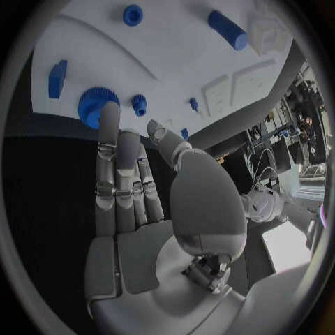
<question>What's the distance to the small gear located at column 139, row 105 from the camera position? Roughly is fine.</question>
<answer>11 centimetres</answer>
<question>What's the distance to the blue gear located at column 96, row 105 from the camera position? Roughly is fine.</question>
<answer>9 centimetres</answer>
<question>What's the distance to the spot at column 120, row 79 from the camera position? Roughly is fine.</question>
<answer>9 centimetres</answer>
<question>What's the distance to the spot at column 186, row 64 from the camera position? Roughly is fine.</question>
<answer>9 centimetres</answer>
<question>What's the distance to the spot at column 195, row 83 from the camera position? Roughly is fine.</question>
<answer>12 centimetres</answer>
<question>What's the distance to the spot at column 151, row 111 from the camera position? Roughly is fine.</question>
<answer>16 centimetres</answer>
